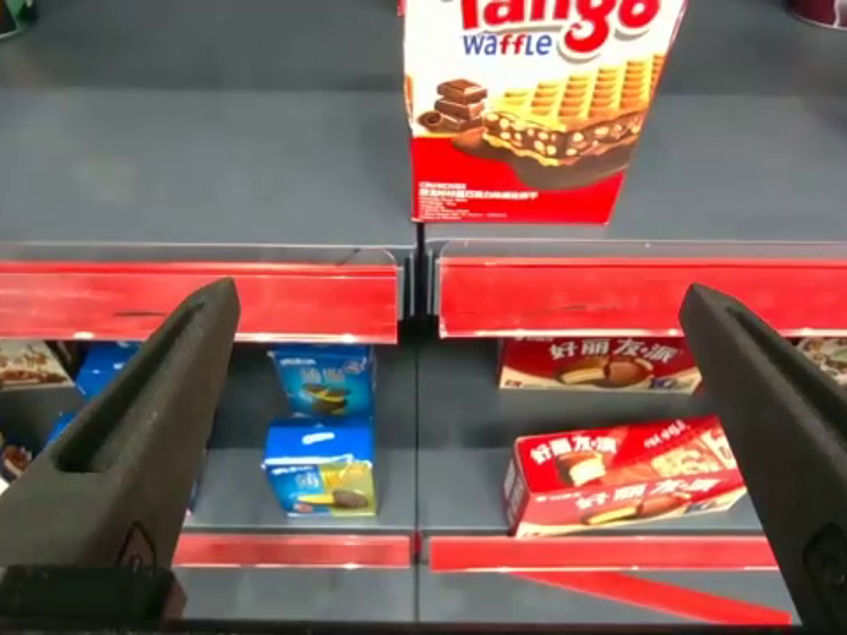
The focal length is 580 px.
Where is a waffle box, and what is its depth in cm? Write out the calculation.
Pixel: (533, 71)
Edge pixels: (408, 112), (646, 112)
Span in pixels = 646 − 408 = 238 px
True span ≈ 9.6 cm
Depth = focal length × true span ÷ span in pixels = 580 × 9.6 ÷ 238 = 23.4 cm
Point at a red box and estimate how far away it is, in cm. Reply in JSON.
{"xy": [634, 364], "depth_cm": 64.2}
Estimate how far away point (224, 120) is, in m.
0.350
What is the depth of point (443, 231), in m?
0.271
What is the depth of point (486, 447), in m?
0.630
